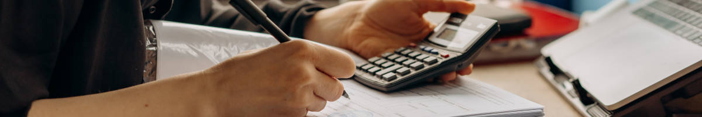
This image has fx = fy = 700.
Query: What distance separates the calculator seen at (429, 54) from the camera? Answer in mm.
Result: It's 663 millimeters away.
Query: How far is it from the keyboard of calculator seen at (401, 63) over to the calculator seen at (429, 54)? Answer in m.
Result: It comes to 0.031 meters.
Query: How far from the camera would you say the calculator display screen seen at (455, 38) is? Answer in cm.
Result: Depth: 67.3 centimeters.
